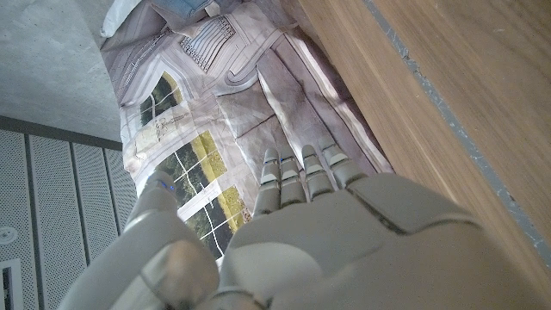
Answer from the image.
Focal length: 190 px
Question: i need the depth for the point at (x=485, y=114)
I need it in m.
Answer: 0.21 m.

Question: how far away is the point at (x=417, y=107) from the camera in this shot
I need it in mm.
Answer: 305 mm.

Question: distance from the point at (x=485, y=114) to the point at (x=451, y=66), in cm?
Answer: 6 cm.

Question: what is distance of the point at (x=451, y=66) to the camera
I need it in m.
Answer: 0.22 m.

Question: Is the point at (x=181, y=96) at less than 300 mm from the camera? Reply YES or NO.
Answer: NO.

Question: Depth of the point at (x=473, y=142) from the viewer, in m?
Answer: 0.23 m.

